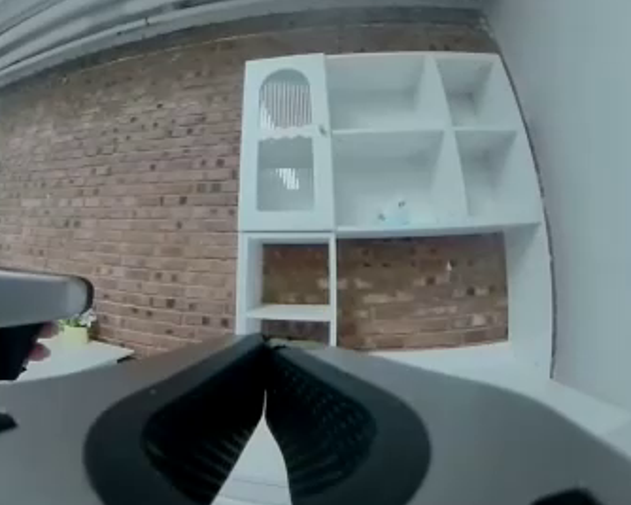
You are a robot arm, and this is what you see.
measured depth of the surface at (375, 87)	42in
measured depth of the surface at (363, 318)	45in
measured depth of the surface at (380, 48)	47in
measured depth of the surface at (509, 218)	34in
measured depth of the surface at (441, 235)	46in
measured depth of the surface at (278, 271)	45in
